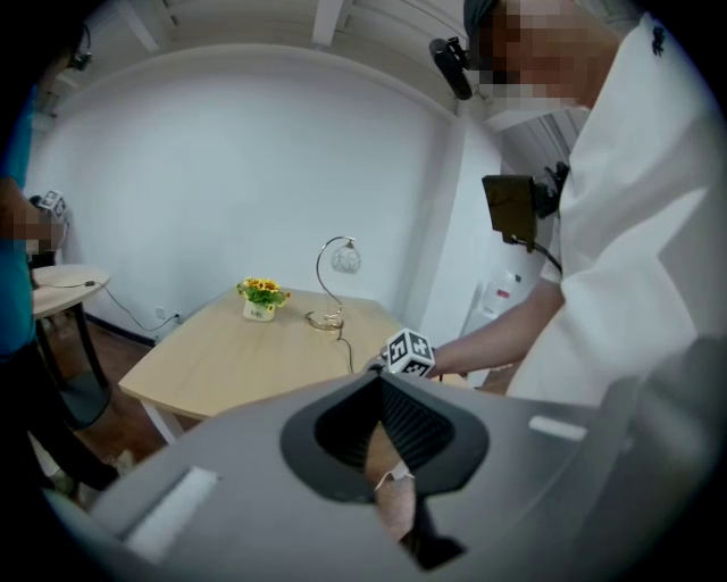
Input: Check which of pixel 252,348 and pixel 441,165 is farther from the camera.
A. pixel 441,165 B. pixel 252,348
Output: A
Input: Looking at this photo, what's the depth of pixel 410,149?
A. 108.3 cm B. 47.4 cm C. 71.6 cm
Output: A
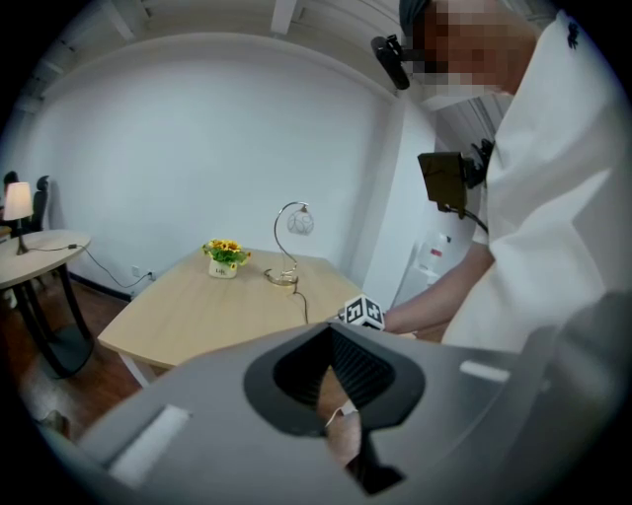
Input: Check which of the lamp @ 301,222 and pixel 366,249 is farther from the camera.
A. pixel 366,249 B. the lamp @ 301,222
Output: A
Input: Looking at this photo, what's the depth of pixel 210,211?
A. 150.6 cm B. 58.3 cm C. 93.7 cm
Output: C
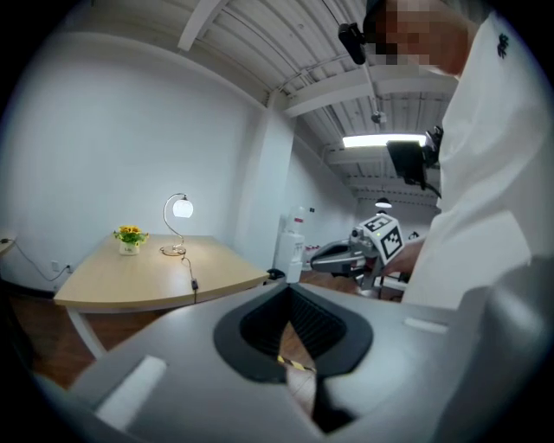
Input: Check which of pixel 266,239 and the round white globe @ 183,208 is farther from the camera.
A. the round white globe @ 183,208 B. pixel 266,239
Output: B
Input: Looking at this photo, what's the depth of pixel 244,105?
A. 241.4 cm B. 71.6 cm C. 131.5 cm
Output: C
